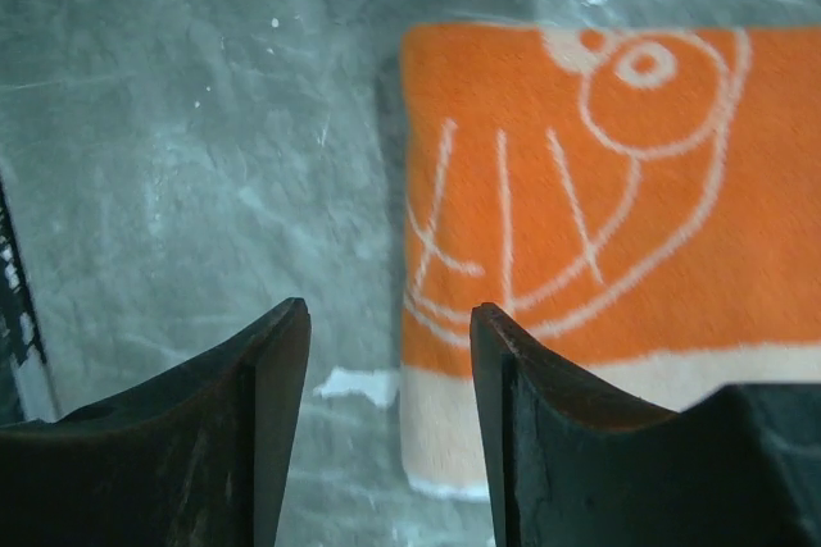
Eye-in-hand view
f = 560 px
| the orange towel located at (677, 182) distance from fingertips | 5.1 inches |
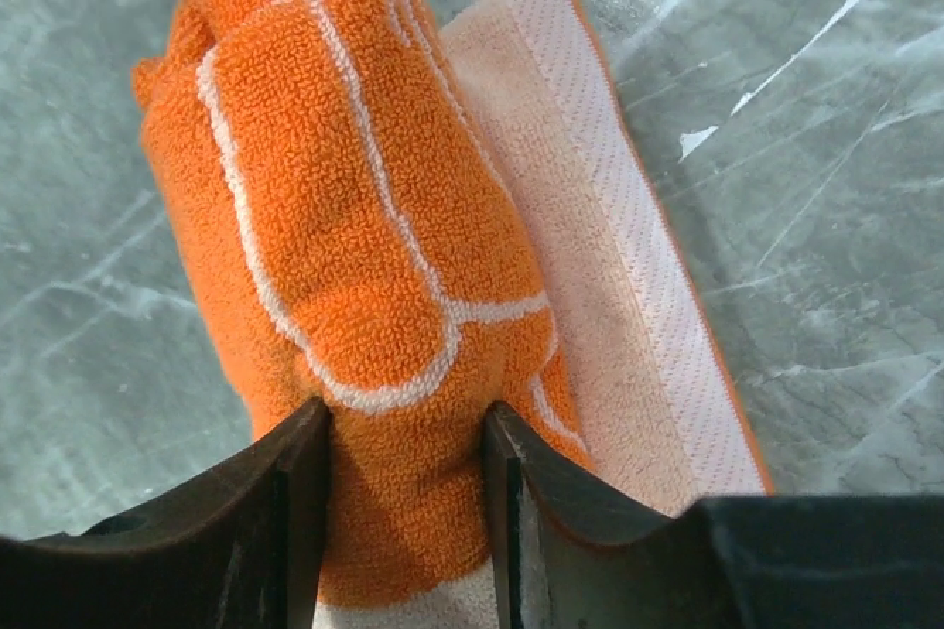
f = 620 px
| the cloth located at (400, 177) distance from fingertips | 2.2 inches |
